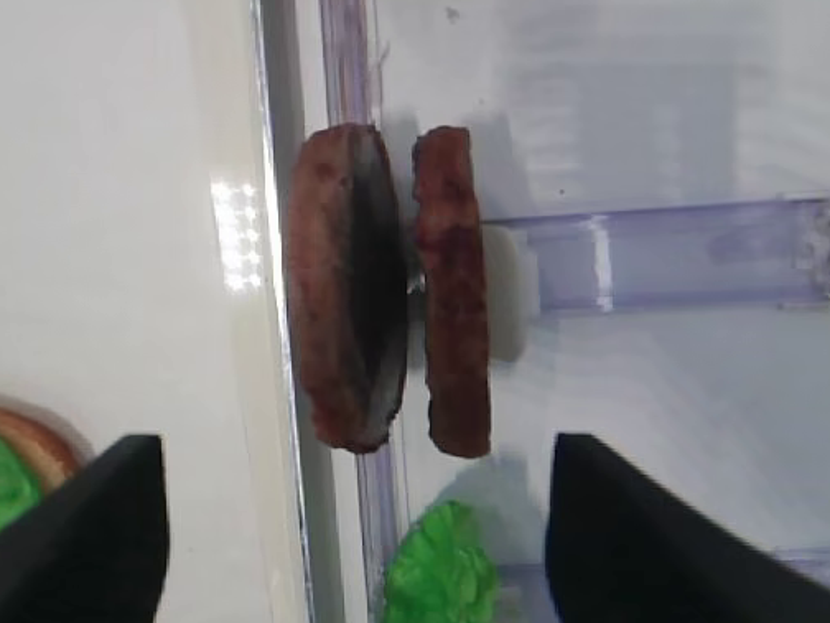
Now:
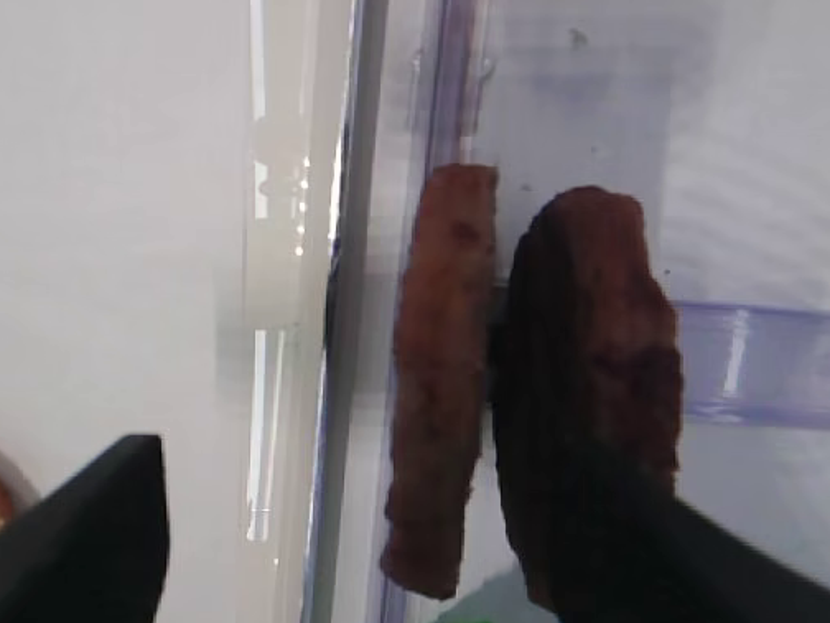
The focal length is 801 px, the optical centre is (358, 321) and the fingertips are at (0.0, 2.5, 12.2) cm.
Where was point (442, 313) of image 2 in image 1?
[307, 228]
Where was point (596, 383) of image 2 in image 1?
[421, 261]
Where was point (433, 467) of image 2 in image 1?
[318, 342]
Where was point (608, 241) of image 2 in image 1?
[433, 160]
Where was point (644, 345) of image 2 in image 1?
[448, 226]
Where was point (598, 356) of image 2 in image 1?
[419, 241]
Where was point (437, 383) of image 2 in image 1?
[308, 278]
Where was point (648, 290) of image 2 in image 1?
[458, 190]
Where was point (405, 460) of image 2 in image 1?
[299, 340]
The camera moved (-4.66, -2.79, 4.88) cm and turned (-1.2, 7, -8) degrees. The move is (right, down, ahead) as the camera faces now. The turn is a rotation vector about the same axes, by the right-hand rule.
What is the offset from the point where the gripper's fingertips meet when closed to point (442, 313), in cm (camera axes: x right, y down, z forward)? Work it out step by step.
In image 1: (307, 228)
Lens distortion: small
With the camera's turn undone = (307, 228) rotated by (1.2, -7, 8) degrees = (222, 196)
Shift in x = 222 - 442 = -220 px
Pixels from centre = 222 - 358 = -136 px
Depth = (focal length × move right - pixels from centre × move ahead) / shift = (801 × (-4.66) - (-136) × 4.88) / (-220) = (-3732.66 - (-663.68)) / (-220) = -3068.98 / (-220) = 13.9 cm
Right of the camera = (x - centre x) × depth / focal length = (442 - 358) × 13.9 / 801 = 1.5 cm
Down from the camera = (y - centre y) × depth / focal length = (313 - 321) × 13.9 / 801 = -0.1 cm
From the fingertips = (right, down, depth) - fingertips = (1.5, -0.1, 13.9) - (0.0, 2.5, 12.2) = (1.5, -2.6, 1.7) cm
Is that point where the fingertips would close? no
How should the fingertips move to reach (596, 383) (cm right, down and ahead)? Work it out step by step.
In image 1: (421, 261)
Lens distortion: small
With the camera's turn undone = (421, 261) rotated by (1.2, -7, 8) degrees = (332, 247)
Shift in x = 332 - 596 = -264 px
Pixels from centre = 332 - 358 = -26 px
Depth = (focal length × move right - pixels from centre × move ahead) / shift = (801 × (-4.66) - (-26) × 4.88) / (-264) = (-3732.66 - (-126.88)) / (-264) = -3605.78 / (-264) = 13.7 cm
Right of the camera = (x - centre x) × depth / focal length = (596 - 358) × 13.7 / 801 = 4.1 cm
Down from the camera = (y - centre y) × depth / focal length = (383 - 321) × 13.7 / 801 = 1.1 cm
From the fingertips = (right, down, depth) - fingertips = (4.1, 1.1, 13.7) - (0.0, 2.5, 12.2) = (4.1, -1.4, 1.5) cm
Is that point where the fingertips would close? no
